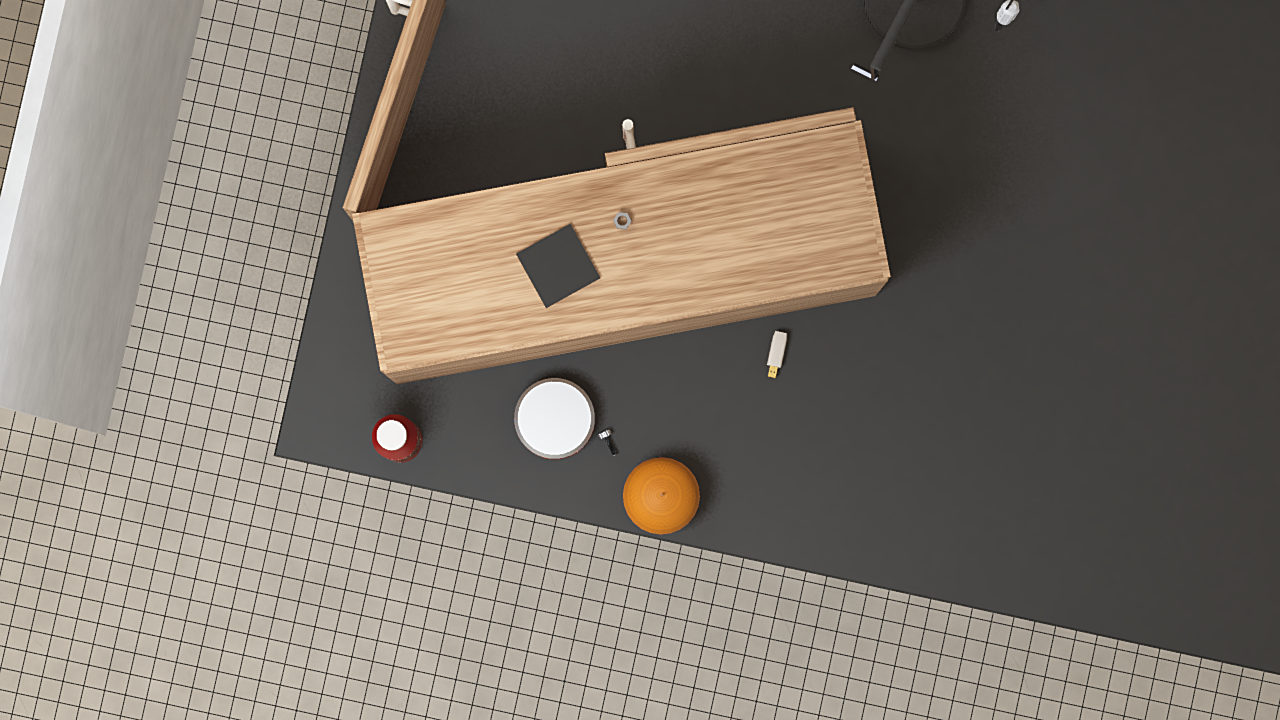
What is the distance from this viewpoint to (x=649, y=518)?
394.9 cm

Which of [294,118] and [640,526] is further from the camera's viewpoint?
[294,118]

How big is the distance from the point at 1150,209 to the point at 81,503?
1526 mm

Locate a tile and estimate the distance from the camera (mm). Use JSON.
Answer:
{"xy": [558, 266], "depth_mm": 3822}

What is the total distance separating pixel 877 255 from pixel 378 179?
53.3 centimetres

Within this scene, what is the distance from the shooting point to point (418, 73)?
157.42 inches

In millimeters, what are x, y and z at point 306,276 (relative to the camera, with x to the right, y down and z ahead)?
(-427, -107, 4848)

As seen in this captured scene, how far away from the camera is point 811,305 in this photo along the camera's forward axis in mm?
3990

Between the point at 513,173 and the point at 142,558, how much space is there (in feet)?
3.406

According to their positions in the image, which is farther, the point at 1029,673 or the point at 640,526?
the point at 1029,673

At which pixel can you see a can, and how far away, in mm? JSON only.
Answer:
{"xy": [554, 418], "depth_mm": 3986}

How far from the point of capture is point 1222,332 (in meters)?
4.028

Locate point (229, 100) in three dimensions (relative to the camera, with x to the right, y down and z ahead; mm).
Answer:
(-527, -333, 4862)

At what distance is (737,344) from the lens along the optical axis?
402.6 cm

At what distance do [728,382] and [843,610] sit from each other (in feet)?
2.850

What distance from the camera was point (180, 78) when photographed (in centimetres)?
481.0

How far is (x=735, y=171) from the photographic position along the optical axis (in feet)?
12.574

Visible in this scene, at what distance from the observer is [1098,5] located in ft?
13.281

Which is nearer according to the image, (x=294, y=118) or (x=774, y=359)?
(x=774, y=359)
